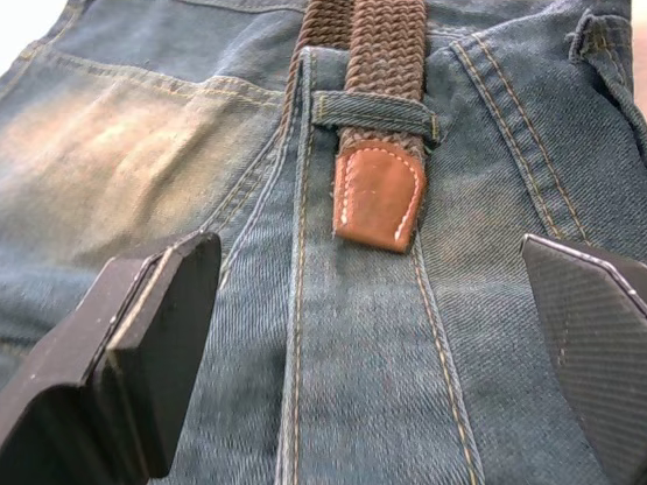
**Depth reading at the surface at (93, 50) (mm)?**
250 mm

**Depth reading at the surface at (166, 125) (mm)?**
207 mm

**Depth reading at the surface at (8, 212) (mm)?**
196 mm

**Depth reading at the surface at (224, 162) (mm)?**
188 mm

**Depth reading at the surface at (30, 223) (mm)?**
192 mm

